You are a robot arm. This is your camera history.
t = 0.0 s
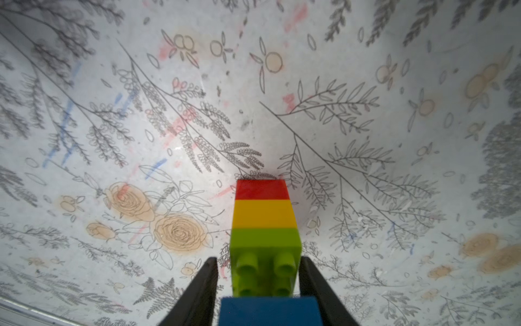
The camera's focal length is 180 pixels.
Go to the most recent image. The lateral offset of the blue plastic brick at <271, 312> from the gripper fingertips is 4 millimeters to the right.
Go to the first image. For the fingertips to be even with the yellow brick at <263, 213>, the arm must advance 11 millimeters.
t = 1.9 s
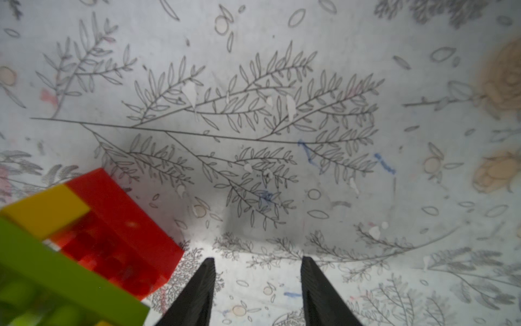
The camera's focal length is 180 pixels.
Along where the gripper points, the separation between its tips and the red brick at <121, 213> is 9 millimeters.
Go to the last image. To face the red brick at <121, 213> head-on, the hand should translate 70 millimeters to the left and 25 millimeters up.
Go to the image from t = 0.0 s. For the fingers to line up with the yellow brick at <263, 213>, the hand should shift 2 millimeters to the right.
